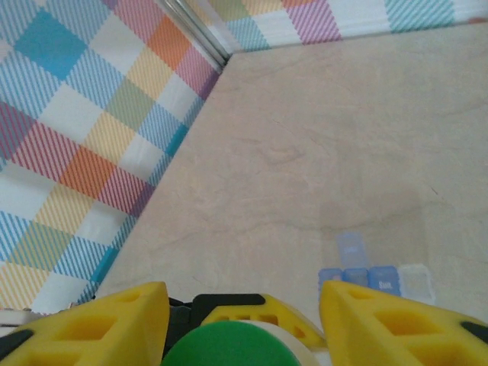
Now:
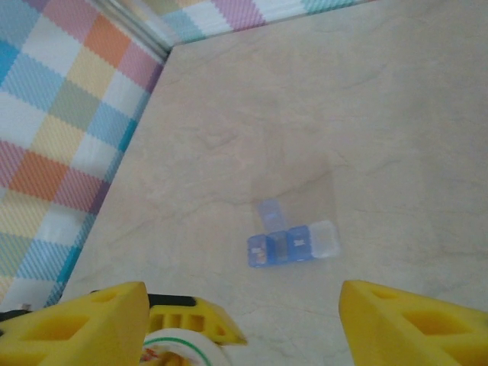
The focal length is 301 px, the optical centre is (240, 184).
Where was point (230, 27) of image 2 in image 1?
[300, 40]
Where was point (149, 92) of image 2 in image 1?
[201, 98]
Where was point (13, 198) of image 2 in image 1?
[60, 192]
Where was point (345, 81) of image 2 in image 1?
[439, 109]
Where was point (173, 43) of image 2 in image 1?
[232, 51]
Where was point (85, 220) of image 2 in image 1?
[124, 222]
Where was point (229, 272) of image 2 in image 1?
[290, 304]
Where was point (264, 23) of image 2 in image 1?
[339, 38]
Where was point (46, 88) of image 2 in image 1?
[106, 85]
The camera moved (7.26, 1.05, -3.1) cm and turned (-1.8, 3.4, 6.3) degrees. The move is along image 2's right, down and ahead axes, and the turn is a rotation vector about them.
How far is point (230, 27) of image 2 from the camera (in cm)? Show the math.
Same point in image 1: (300, 40)
Lens distortion: small
Without the rotation = (300, 40) rotated by (1.8, -3.4, -6.3) degrees = (266, 25)
Disparity in x = 266 - 230 = 36 px
Pixels from centre = 266 - 240 = 26 px
Depth = (focal length * move right - pixels from centre * move ahead) / disparity = (301 * 7.26 - 26 * (-3.1)) / 36 = (2185.26 - (-80.6)) / 36 = 2265.86 / 36 = 62.9 cm
